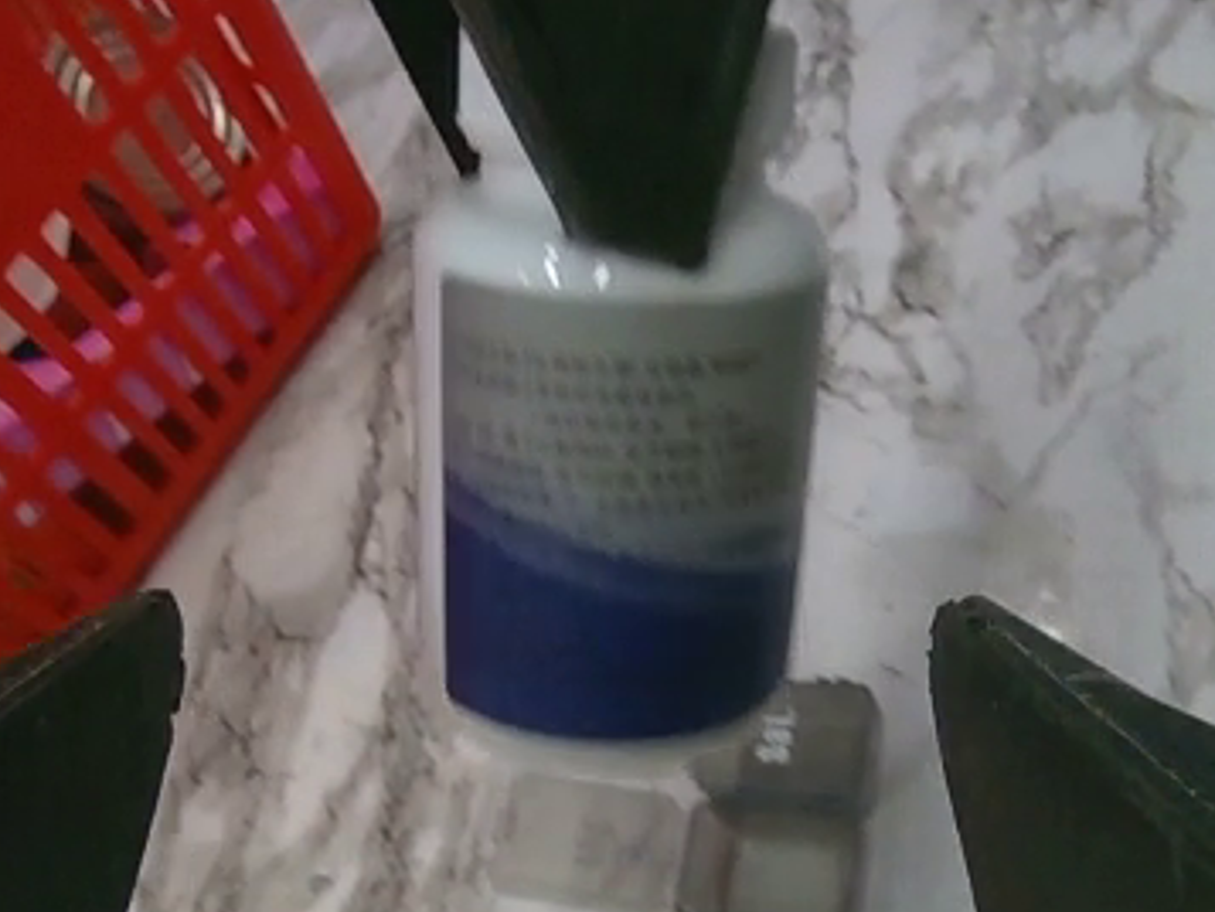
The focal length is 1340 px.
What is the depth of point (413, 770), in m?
0.352
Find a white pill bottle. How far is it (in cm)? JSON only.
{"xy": [617, 488], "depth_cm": 14.0}
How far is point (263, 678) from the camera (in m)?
0.387
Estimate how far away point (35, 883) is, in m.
0.114
